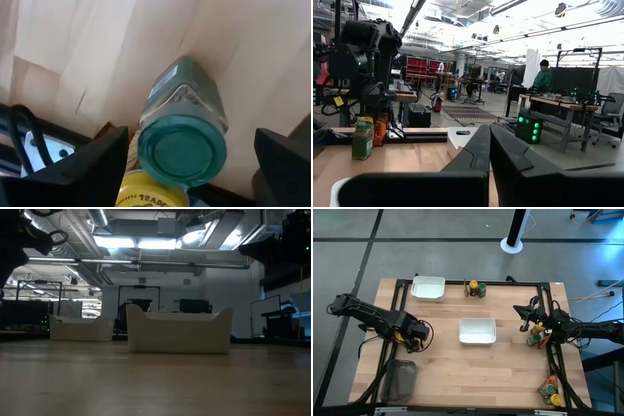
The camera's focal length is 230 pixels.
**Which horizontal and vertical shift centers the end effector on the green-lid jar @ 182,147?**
left 0.002 meters, down 0.003 meters

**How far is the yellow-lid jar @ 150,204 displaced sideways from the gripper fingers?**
left 0.019 meters

